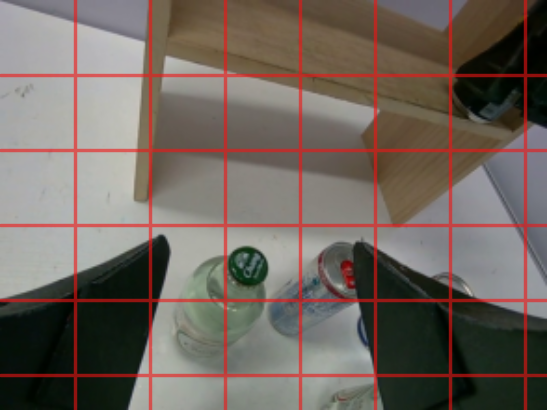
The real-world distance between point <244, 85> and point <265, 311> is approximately 38.9cm.
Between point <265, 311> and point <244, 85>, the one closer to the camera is point <265, 311>.
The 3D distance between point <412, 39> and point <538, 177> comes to 52.2cm.
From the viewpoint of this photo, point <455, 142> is 44.7cm away.
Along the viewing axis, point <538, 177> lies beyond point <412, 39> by 30.6cm.
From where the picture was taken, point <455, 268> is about 52.8cm away.
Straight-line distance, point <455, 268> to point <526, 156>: 40.3cm.
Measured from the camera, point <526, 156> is 73.6cm away.
